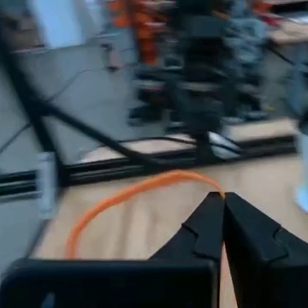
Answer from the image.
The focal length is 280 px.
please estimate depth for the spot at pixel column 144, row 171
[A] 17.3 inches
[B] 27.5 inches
[B] 27.5 inches
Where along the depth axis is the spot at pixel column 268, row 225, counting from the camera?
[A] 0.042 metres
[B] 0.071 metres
[B] 0.071 metres
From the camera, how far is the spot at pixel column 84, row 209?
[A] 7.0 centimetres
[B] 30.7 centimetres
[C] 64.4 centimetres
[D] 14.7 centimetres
[C] 64.4 centimetres
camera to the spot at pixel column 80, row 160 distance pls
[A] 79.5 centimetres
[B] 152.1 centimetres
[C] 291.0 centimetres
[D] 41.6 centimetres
[A] 79.5 centimetres
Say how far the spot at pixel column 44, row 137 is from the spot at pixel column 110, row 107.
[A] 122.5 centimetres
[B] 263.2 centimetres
[B] 263.2 centimetres
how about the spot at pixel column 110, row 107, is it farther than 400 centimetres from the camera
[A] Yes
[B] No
[B] No
